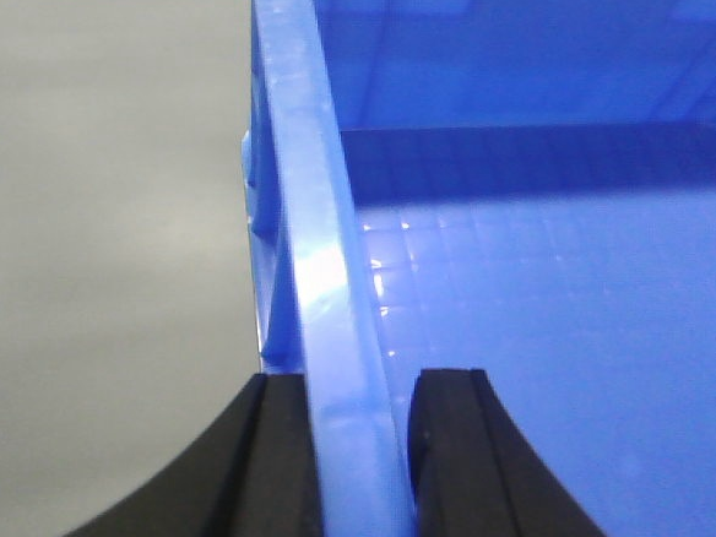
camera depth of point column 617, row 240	0.340 m.
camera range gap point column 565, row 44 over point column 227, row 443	0.246 m.
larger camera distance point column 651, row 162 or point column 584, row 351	Point column 651, row 162.
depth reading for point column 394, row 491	0.102 m.
